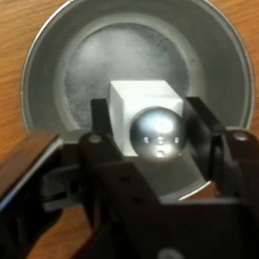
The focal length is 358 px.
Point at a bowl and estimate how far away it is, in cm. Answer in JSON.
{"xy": [40, 102], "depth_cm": 19.5}
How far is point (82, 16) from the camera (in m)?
0.196
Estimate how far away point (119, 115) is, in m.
0.172
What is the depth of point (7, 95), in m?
0.231
